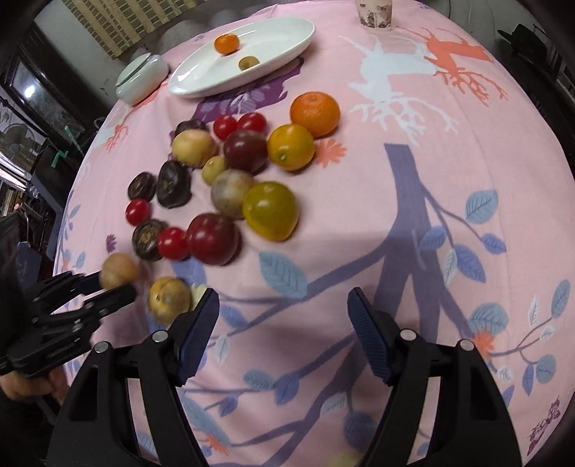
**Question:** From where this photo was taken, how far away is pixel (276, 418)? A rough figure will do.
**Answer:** About 12 centimetres

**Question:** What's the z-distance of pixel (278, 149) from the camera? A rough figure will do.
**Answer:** About 16 centimetres

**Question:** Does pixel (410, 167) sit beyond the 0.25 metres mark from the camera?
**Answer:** No

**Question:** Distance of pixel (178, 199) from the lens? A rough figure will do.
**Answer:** About 20 centimetres

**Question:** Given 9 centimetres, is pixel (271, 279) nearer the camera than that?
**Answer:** No

